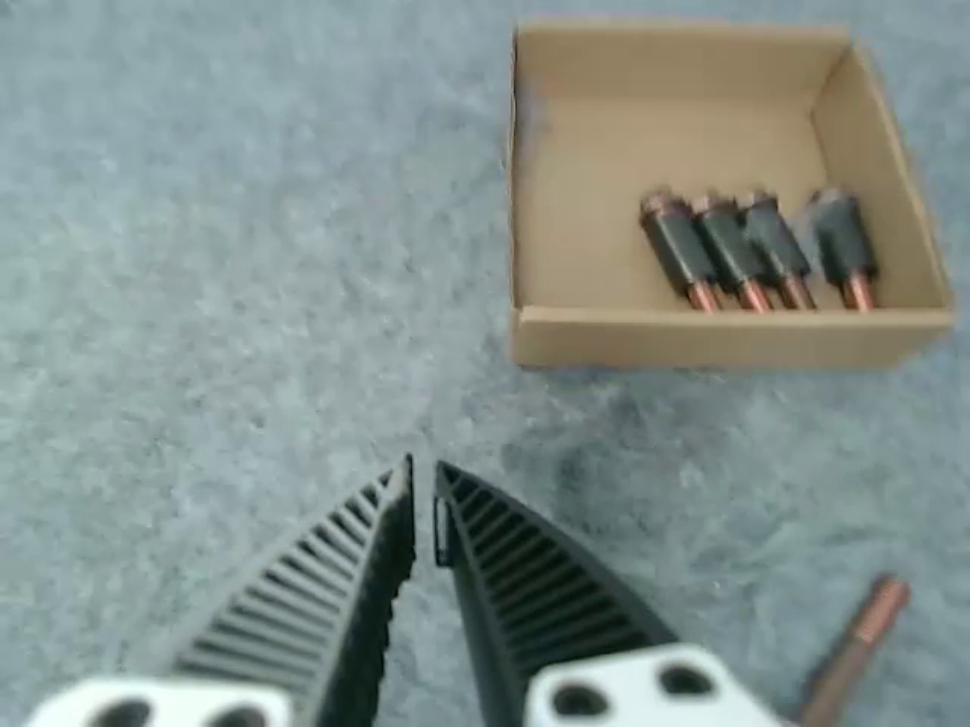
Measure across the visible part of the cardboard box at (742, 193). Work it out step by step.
Actual size: about 15.2 cm
Edge pixels: (510, 193), (917, 193)
Size in the image = 917 - 510 = 407 px
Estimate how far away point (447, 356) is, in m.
0.26
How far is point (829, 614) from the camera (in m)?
0.21
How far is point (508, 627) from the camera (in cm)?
8.9
